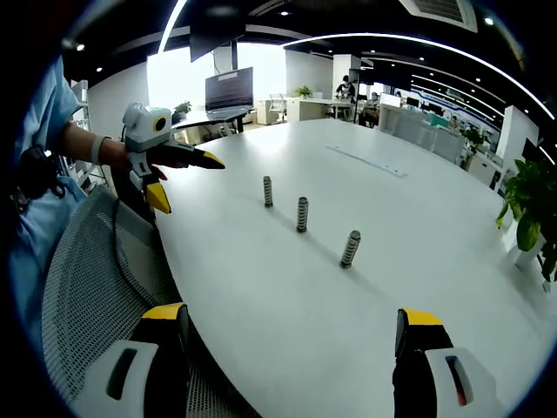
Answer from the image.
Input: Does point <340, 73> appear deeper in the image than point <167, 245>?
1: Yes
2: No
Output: 1
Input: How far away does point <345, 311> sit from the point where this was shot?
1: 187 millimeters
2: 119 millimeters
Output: 1
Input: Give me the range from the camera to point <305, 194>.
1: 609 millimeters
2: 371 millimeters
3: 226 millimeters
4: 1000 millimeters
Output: 2
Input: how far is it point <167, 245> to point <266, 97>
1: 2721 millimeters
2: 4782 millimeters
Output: 2
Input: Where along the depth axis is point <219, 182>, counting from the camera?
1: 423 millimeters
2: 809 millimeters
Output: 1
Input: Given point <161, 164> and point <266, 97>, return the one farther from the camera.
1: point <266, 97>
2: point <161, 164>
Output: 1
